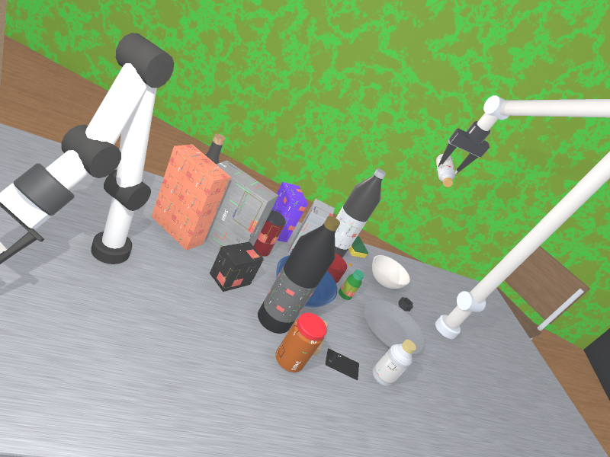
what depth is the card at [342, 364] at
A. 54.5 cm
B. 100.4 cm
B.
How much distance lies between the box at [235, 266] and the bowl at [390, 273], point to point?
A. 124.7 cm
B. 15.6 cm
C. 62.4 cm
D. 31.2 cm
C.
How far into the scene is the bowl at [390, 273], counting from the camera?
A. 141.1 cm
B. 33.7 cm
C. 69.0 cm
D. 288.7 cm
A.
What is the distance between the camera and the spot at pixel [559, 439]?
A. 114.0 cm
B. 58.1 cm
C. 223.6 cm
A.
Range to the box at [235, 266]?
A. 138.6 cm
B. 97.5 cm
B.
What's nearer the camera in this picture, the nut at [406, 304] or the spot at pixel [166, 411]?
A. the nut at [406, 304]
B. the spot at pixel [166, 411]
B.
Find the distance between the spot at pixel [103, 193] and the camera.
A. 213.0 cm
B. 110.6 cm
B.
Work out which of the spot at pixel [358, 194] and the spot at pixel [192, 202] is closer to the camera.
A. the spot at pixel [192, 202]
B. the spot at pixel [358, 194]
A.
